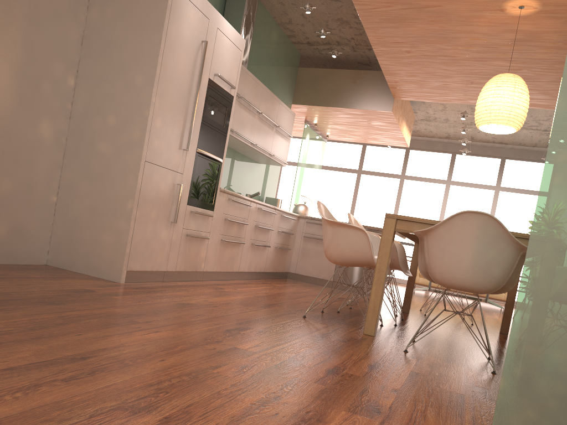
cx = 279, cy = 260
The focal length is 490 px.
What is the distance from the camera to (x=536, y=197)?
33.7ft

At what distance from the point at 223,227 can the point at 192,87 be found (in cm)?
139

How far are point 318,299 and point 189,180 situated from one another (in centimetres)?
171

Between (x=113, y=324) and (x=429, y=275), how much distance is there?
6.11 feet

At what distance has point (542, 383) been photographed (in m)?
1.57

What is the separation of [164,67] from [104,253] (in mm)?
1419

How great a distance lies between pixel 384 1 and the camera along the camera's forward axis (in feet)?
14.5

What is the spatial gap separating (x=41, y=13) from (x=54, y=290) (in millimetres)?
1985

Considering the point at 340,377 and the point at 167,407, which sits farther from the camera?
the point at 340,377

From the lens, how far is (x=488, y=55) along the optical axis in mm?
5098

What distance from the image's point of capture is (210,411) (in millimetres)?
1392

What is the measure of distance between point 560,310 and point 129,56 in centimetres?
326

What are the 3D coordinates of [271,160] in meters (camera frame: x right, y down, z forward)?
(-0.12, -1.33, 6.53)

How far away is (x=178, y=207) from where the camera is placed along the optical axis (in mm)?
3944

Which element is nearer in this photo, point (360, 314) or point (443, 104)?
point (360, 314)

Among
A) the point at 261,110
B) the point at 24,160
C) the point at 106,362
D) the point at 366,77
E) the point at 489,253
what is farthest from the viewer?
the point at 366,77

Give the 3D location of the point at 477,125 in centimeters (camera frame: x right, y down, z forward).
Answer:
(168, -114, 415)

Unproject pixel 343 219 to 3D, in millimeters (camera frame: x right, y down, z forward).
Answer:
(1533, -963, 11768)

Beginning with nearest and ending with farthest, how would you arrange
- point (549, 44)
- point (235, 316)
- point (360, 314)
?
1. point (235, 316)
2. point (360, 314)
3. point (549, 44)

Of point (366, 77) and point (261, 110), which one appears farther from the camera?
point (366, 77)

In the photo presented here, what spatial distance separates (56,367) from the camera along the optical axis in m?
1.52

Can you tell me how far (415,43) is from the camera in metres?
5.14

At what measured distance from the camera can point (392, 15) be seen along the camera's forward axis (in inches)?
182
